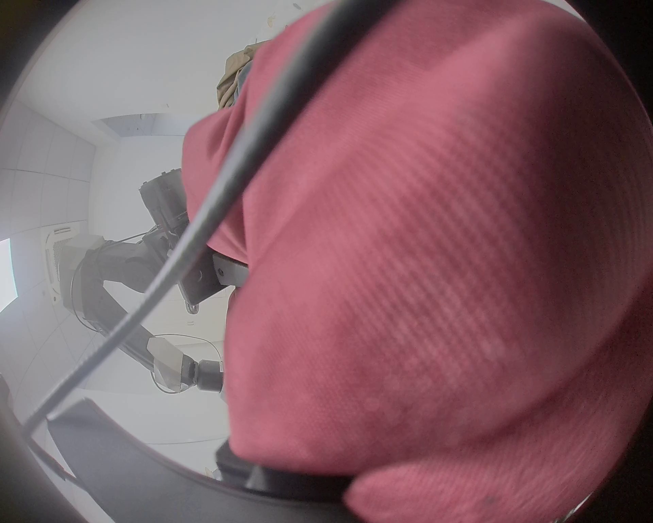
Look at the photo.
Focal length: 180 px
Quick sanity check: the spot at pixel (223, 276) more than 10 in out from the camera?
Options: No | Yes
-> No
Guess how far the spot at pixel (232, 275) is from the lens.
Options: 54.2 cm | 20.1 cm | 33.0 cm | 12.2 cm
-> 12.2 cm
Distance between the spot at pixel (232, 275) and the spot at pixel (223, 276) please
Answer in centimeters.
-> 1.5 cm
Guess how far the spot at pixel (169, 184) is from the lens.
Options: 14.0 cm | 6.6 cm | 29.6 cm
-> 14.0 cm
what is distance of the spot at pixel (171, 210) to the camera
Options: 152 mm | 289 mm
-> 152 mm
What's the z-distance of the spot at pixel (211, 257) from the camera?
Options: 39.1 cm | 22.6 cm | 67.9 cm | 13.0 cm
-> 13.0 cm
